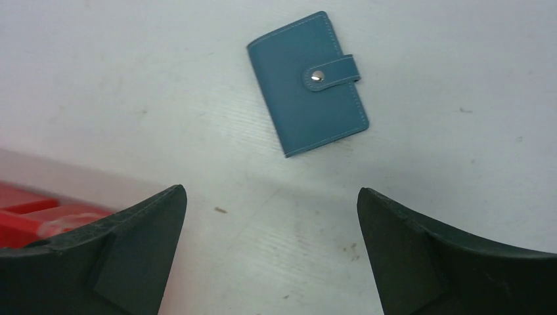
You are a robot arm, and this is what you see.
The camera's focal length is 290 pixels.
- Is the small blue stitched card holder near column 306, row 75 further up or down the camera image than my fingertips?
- Up
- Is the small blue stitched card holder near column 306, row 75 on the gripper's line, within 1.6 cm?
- No
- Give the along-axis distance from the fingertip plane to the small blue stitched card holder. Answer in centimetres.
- Roughly 11.6 cm
